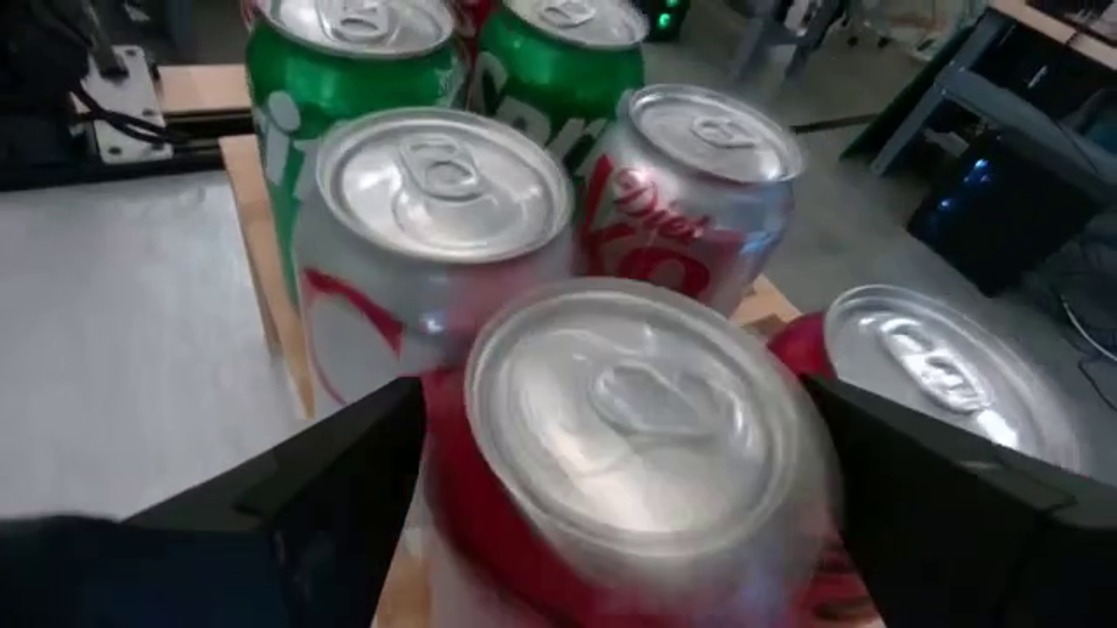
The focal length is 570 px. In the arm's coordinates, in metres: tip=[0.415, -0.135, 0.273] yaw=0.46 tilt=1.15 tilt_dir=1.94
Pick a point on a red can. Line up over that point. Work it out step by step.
Red can: at (629, 419)
Where the gripper would land: (610, 410)
Error right in the image ≈ -0.004 m
Error up in the image ≈ -0.014 m
Image right, in the arm's axes = (cos(yaw), sin(yaw)) = (cos(0.46), sin(0.46)) = (0.896, 0.444)
Image up, in the arm's axes = (-sin(yaw), cos(yaw)) = (-0.444, 0.896)
Move = error right · image right + error up · image up = -0.004 · (0.896, 0.444) + (-0.014) · (-0.444, 0.896) = (0.003, -0.014) m
Goal = tip + move = (0.415, -0.135) + (0.003, -0.014) = (0.418, -0.149) m
Distance to move = √(0.003² + (-0.014)²) = 0.014 m
Lined up to begin with (within 0.02 m)? 0.014 < 0.02, so yes
